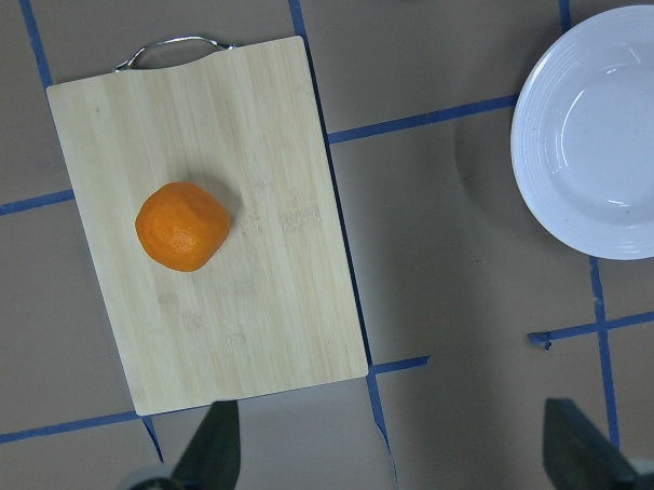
### Work out how the tool tip must move in its own frame to touch the plate at <600, 133>.
Right 22.2 centimeters, up 11.5 centimeters, forward 32.7 centimeters.

### How far are the fingers' ends from the orange?
30.7 centimeters.

